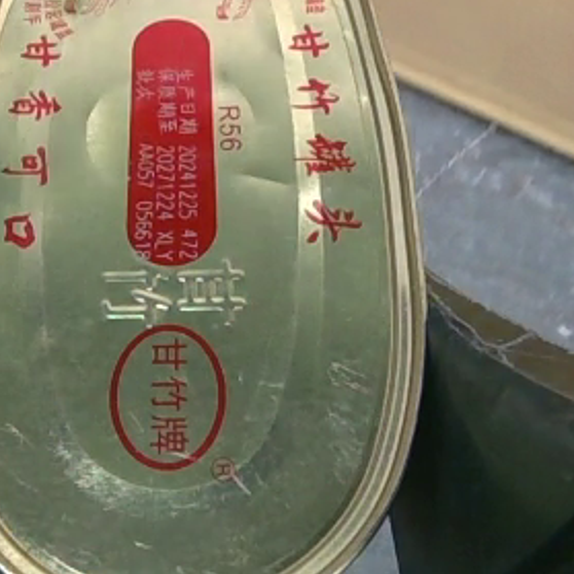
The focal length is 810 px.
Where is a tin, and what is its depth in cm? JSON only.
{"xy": [173, 344], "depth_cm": 10.4}
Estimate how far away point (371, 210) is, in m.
0.11
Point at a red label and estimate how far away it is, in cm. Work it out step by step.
Pixel: (173, 159)
Endpoints: (131, 141), (213, 144)
Size in the image = sqrt((213 - 131)^2 + (144 - 141)^2) = 82 px
True size: about 1.2 cm
Distance from the camera = focal length * true size / size in the image = 810 * 1.2 / 82 = 11.9 cm
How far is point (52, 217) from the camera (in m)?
0.11
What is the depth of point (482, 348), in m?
0.09
